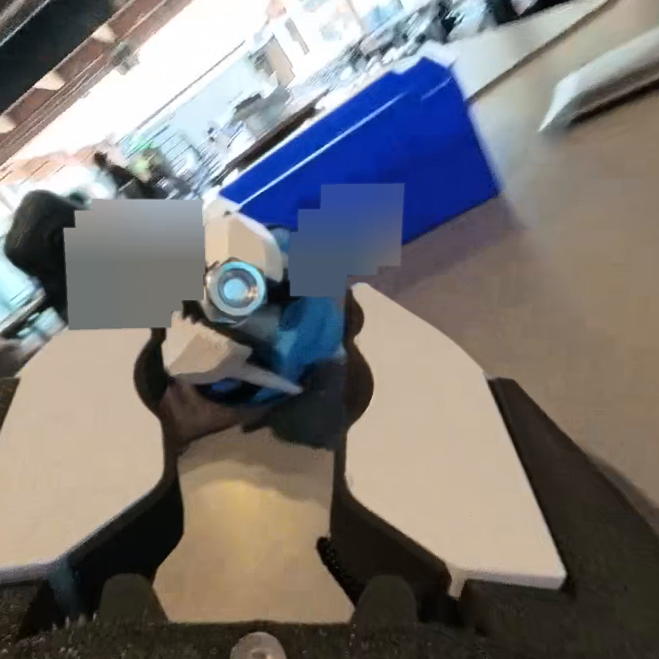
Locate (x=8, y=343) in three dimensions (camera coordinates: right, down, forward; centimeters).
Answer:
(-29.1, 1.3, 41.0)

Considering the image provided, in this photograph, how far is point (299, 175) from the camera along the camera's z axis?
1.195ft

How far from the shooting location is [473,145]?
0.372 m

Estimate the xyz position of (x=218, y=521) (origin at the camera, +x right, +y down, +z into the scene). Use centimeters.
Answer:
(-6.2, 10.4, 26.3)

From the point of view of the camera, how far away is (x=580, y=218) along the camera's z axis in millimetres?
307

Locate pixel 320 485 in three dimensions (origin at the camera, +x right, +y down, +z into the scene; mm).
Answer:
(-7, 76, 244)

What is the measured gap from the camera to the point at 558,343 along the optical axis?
0.237 meters

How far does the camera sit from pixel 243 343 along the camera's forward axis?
0.526 ft

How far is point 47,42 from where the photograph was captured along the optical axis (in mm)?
4409

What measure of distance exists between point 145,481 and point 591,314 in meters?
0.224

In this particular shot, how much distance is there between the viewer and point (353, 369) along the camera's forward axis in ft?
0.336

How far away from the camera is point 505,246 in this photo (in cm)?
32.9

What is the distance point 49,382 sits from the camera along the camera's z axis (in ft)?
0.274
